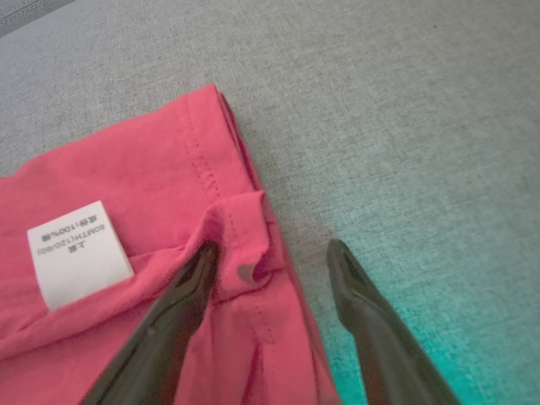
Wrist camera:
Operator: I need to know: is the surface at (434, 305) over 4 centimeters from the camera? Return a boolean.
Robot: True
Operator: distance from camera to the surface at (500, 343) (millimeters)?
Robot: Depth: 85 millimeters.
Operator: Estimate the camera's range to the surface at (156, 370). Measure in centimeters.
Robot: Close to 6.1 centimeters.
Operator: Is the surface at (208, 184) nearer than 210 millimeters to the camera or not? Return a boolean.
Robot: True
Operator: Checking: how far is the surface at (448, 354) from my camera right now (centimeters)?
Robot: I'd say 8.6 centimeters.
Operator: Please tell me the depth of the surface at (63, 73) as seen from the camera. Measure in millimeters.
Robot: Estimated at 169 millimeters.
